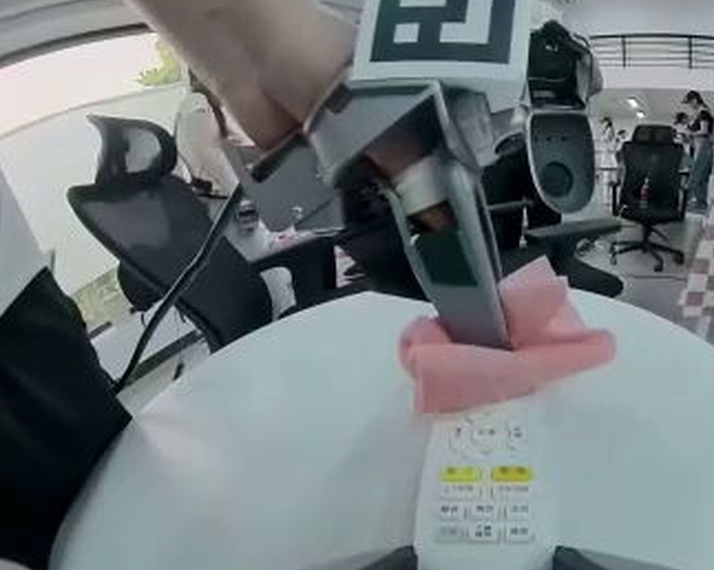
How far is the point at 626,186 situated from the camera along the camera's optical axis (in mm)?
2228

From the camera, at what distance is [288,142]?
6.01 inches

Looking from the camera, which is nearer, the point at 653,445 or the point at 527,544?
the point at 527,544

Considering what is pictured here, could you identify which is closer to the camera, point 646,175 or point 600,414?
point 600,414

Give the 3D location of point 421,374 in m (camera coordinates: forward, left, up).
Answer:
(0.161, -0.030, -0.043)

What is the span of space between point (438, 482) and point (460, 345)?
0.080 metres

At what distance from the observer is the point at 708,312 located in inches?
32.46

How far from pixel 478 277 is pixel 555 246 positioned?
2.067ft

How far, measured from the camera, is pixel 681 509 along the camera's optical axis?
7.5 cm

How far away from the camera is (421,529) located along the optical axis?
0.284 ft

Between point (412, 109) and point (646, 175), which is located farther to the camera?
point (646, 175)

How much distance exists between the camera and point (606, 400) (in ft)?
0.503

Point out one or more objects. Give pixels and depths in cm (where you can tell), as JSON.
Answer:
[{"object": "remote", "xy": [483, 484], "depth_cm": 9.2}, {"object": "tabletop", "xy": [231, 471]}]

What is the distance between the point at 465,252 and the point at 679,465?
15.5cm

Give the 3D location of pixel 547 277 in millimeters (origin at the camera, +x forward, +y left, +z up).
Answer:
(164, -100, 9)

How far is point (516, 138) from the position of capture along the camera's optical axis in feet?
0.559

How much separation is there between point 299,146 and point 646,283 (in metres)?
2.386

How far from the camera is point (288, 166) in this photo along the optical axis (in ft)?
0.519
